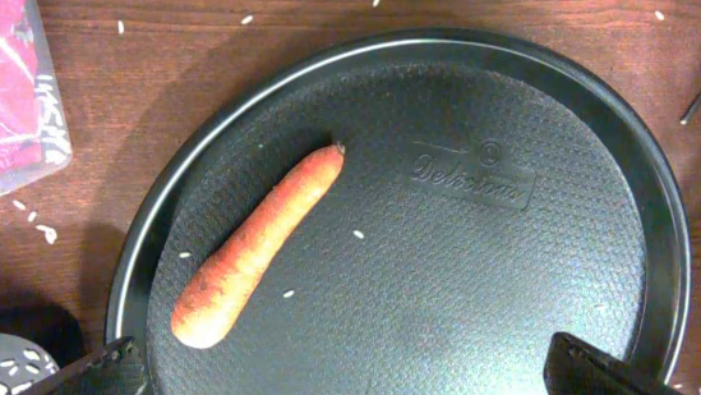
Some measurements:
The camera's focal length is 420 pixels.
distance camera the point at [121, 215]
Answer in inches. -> 8.7 inches
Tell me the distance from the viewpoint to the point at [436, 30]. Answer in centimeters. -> 21.8 centimeters
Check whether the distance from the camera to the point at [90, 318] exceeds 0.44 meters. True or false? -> false
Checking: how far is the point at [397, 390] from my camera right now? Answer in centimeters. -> 26.9 centimeters
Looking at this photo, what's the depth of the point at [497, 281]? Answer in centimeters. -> 26.8 centimeters
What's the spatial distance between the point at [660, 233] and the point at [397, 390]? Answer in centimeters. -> 20.9 centimeters
